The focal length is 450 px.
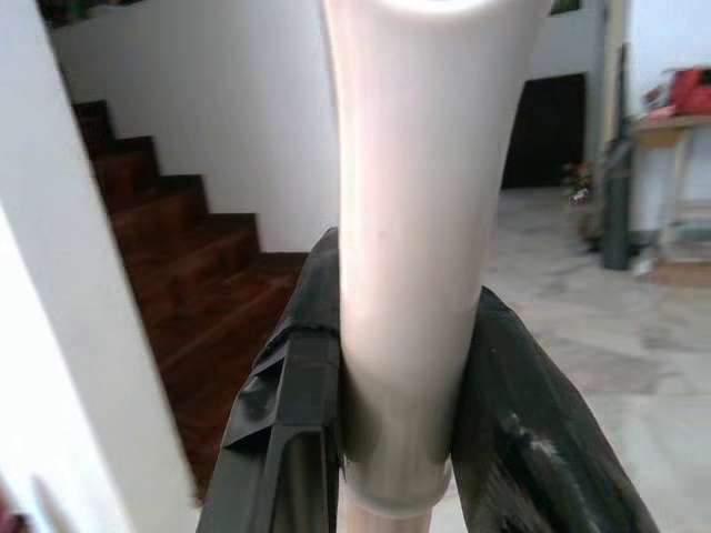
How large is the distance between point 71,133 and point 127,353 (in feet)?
1.218

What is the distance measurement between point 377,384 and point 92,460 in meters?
0.864

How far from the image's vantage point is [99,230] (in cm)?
73.9

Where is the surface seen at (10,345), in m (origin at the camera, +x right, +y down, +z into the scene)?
(-0.552, 0.125, 0.712)

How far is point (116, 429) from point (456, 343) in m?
0.871

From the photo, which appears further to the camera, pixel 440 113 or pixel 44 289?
pixel 44 289

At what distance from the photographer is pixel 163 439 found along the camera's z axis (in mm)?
862

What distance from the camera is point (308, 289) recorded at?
8.3 centimetres

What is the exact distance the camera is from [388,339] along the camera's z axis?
6.5 cm

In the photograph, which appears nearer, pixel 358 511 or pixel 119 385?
pixel 358 511

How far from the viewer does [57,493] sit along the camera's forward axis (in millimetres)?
858

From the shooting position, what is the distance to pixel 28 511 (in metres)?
0.958

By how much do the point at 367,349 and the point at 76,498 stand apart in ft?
3.325

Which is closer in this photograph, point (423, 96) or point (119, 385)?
point (423, 96)

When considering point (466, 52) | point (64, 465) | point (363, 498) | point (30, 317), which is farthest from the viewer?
point (64, 465)

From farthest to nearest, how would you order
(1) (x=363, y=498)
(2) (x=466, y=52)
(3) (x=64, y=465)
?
(3) (x=64, y=465)
(1) (x=363, y=498)
(2) (x=466, y=52)

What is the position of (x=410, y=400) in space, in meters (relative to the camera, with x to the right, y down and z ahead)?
(0.008, 0.020, 0.069)

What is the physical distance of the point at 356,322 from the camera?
66 mm

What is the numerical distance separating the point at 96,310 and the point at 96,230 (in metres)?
0.131

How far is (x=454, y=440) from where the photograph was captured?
7.4 cm

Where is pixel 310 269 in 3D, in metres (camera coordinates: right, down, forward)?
(-0.010, 0.001, 0.092)

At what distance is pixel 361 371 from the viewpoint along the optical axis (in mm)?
70

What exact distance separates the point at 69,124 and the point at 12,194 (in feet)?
0.480
